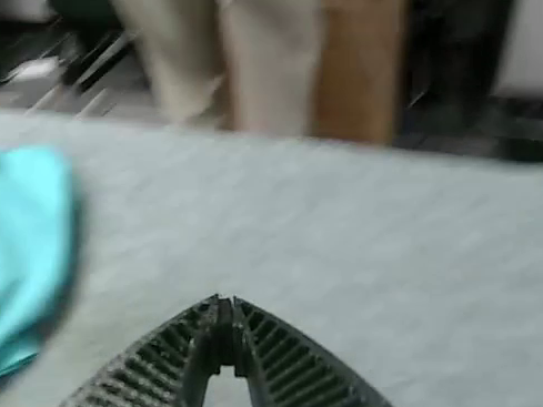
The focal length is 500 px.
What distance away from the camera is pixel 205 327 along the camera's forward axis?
11.7 cm

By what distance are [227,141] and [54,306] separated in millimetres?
244

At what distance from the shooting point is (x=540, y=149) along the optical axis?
1.360m

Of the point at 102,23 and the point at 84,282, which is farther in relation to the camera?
the point at 102,23

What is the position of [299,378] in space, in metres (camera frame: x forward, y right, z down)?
(0.098, 0.005, 0.035)

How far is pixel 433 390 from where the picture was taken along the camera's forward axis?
33.4 centimetres

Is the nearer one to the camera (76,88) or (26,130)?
(26,130)

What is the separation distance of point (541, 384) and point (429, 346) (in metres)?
0.070

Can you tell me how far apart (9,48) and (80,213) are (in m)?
1.769

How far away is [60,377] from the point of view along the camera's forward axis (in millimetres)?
419

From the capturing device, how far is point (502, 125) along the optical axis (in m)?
1.466

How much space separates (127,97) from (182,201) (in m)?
1.331

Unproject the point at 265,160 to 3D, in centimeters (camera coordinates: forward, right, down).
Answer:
(52.2, -0.6, -4.5)

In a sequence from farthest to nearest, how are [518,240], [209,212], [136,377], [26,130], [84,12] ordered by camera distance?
[84,12] → [26,130] → [209,212] → [518,240] → [136,377]

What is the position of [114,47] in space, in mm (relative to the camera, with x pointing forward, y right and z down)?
(1756, -541, -540)

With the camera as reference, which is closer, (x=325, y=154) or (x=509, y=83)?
(x=325, y=154)

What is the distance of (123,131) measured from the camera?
625mm

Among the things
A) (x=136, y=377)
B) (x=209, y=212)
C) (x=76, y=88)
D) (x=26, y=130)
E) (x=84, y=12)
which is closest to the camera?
(x=136, y=377)

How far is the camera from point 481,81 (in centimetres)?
155.1

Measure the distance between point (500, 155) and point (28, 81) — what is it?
5.206ft

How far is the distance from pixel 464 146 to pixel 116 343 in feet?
4.143

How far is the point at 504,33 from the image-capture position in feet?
4.616

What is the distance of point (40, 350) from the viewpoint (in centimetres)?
44.1
